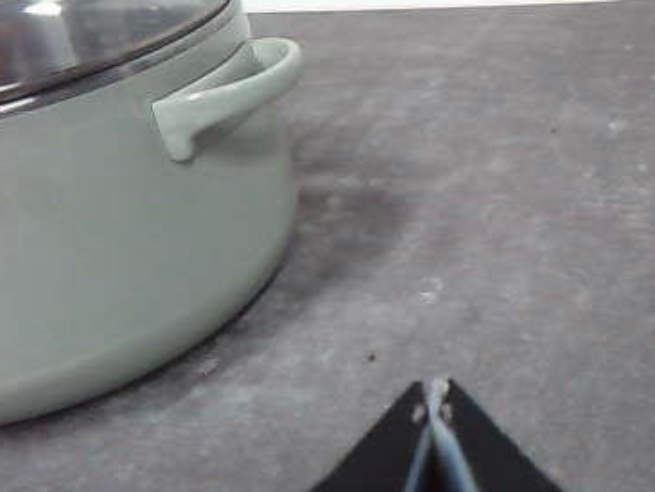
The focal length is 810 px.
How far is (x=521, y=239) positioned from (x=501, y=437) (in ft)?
1.03

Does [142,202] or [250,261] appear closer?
[142,202]

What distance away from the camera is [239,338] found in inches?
15.00

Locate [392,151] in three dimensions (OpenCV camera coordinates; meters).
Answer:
(0.042, -0.062, 0.528)

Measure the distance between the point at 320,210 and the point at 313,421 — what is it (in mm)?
177

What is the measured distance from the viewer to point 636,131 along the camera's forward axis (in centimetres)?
48.8

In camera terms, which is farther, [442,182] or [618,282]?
[442,182]

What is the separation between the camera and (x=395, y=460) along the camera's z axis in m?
0.10

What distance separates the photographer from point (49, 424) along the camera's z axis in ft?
1.16

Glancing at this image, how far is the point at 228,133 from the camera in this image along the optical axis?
33.3cm

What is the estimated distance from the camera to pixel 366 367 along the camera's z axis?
0.34 m

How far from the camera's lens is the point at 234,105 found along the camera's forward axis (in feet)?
1.01

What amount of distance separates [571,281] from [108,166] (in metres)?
0.21

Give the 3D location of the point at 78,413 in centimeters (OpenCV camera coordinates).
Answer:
(-10.3, 7.0, 35.7)

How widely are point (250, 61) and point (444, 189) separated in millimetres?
159

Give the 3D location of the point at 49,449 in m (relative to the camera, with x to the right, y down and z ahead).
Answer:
(-0.109, 0.081, 0.341)

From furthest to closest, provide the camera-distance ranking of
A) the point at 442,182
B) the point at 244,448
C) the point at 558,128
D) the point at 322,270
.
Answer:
the point at 558,128 > the point at 442,182 > the point at 322,270 > the point at 244,448

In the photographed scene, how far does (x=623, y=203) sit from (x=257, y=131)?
0.20m

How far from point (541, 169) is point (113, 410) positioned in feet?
0.88

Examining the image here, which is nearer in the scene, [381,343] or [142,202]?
[142,202]

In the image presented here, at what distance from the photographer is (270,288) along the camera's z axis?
0.41 m

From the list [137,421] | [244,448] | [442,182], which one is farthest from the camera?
[442,182]

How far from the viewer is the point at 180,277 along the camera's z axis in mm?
334
